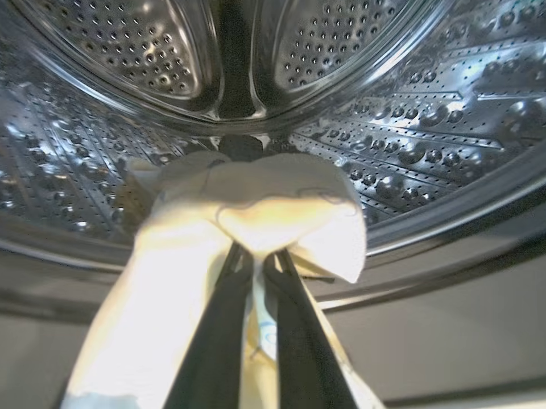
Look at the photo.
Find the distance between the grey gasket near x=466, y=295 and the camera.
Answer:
13 cm
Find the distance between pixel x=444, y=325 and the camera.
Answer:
13 cm
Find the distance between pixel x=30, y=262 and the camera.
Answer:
13 cm
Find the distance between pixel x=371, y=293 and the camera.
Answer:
15 cm
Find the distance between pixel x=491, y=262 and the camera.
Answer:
13 cm
